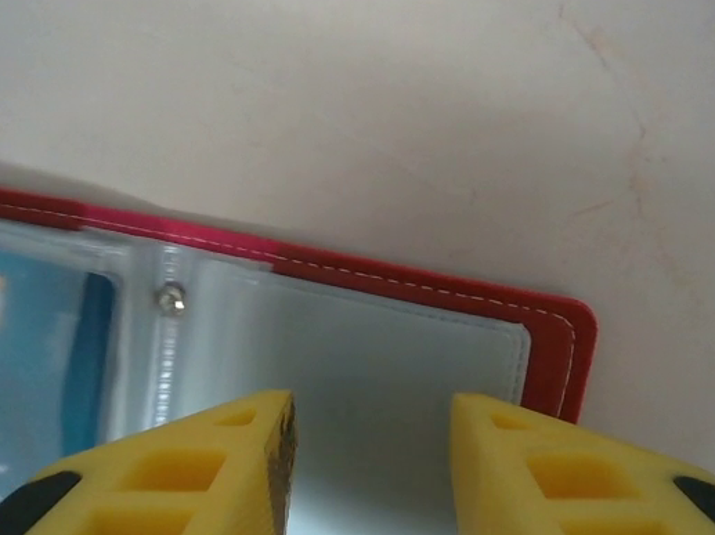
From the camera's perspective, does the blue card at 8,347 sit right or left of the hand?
Left
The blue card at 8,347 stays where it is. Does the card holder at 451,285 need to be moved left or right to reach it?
Left
